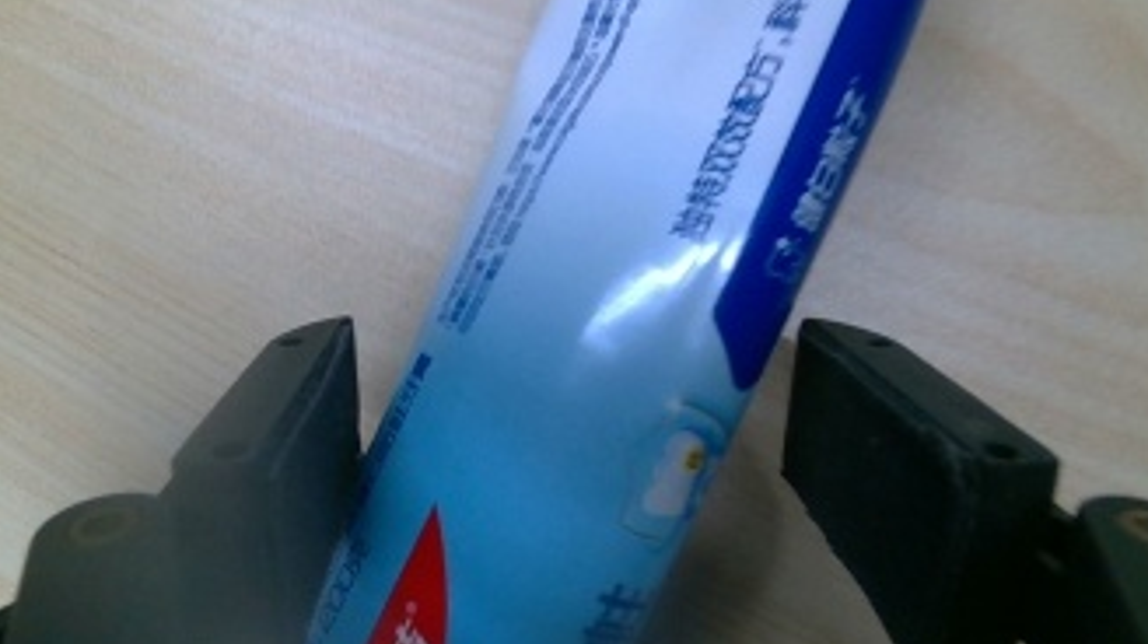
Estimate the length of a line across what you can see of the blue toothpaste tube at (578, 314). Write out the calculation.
Real span ≈ 4.1 cm
Edges: (450, 263), (752, 384)
Apparent span = √((752 − 450)² + (384 − 263)²) = 325 px
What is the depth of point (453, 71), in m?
0.119
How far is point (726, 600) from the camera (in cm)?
11.0
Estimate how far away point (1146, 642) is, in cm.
4.8
